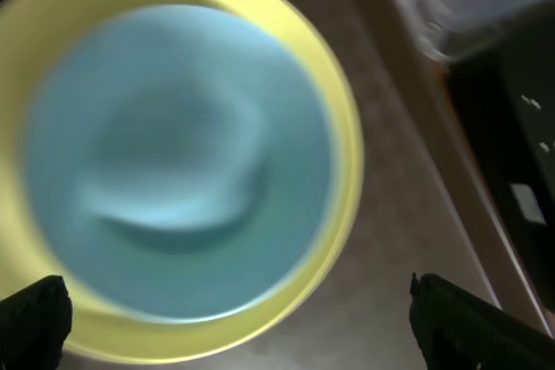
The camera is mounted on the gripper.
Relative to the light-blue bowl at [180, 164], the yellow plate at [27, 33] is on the left in the image.
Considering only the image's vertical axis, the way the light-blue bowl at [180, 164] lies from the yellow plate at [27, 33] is down.
